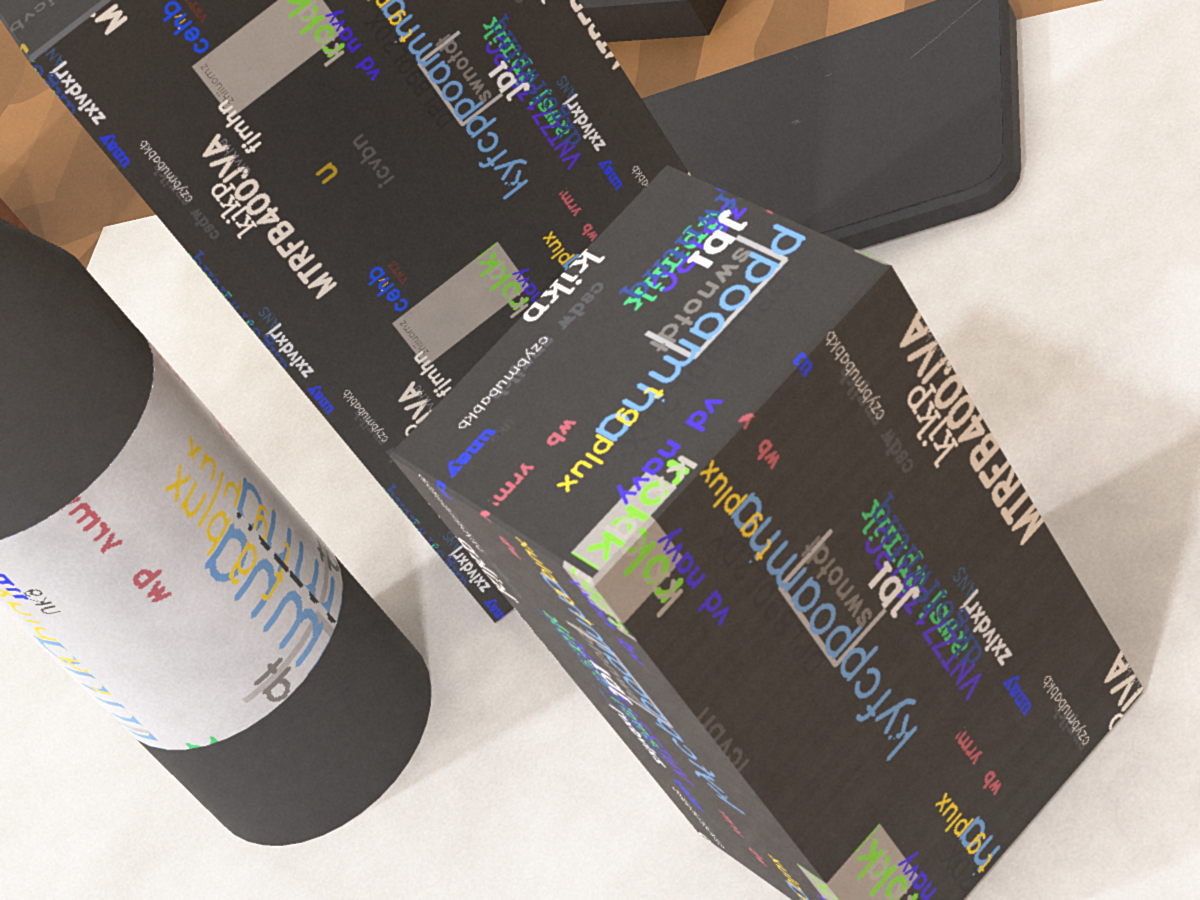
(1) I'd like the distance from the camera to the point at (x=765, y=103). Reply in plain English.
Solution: I'd say 73.5 centimetres.
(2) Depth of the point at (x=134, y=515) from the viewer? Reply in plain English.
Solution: Approximately 59.0 centimetres.
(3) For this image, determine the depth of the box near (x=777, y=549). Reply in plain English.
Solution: I'd estimate 49.9 centimetres.
